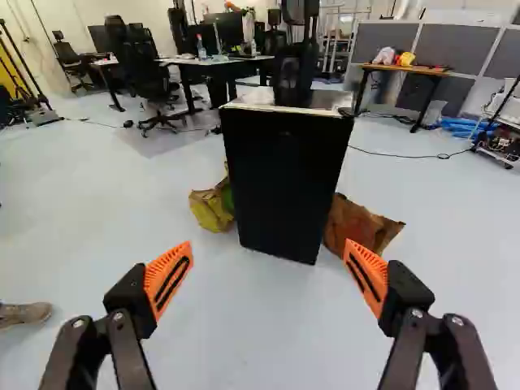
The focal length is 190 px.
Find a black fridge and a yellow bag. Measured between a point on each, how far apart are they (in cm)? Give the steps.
Black fridge: pixel (283, 179), depth ≈ 78.4 cm
Yellow bag: pixel (210, 210), depth ≈ 121.3 cm
Difference in the image plane ≈ 44.5 cm
Depth difference = 121.3 - 78.4 = 42.9 cm
Distance = √(difference in the image plane² + depth difference²) = √(44.5² + 42.9²) = 61.8 cm
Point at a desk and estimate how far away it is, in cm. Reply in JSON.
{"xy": [422, 71], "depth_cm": 217.9}
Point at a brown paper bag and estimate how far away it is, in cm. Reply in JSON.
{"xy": [362, 227], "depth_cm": 102.2}
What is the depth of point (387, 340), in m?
0.82
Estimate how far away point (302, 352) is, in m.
0.79
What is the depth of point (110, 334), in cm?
9.3
